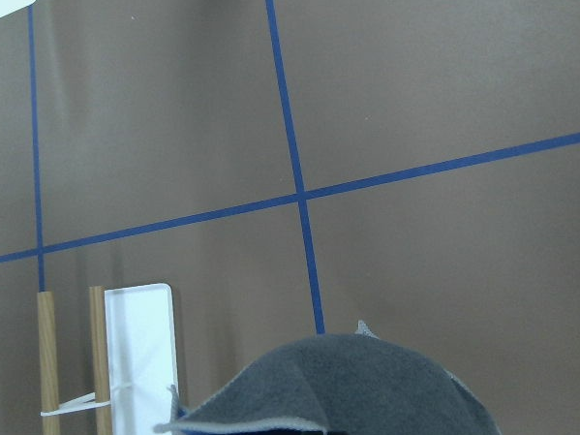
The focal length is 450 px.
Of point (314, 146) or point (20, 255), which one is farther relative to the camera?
point (20, 255)

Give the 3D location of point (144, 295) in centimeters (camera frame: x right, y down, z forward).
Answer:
(-18.7, 10.1, 57.8)

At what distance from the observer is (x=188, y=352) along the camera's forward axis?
551 millimetres

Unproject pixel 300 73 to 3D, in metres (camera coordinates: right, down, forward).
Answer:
(0.013, -0.176, 0.545)

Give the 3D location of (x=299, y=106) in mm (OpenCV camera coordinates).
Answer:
(12, -135, 540)

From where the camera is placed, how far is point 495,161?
46.0 centimetres

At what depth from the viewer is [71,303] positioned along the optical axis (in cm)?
62.0

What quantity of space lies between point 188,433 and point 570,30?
0.505 meters

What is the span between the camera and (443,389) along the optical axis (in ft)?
0.634

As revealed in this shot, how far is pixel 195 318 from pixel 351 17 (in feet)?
1.344

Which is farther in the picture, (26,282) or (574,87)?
(26,282)

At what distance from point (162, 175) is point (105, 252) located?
13.3cm

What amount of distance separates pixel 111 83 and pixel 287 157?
0.980 feet

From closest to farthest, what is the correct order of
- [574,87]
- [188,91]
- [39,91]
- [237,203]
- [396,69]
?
[574,87] < [396,69] < [237,203] < [188,91] < [39,91]

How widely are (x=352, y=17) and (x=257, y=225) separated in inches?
10.71

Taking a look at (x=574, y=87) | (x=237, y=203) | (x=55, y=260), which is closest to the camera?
(x=574, y=87)

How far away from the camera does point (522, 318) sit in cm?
43.6

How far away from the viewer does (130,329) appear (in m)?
0.580

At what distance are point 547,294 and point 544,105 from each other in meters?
0.188

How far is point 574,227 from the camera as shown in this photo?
1.410 ft

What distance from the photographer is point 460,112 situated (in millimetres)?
477

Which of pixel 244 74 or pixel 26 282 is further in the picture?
pixel 26 282

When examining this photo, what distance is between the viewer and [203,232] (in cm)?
56.4
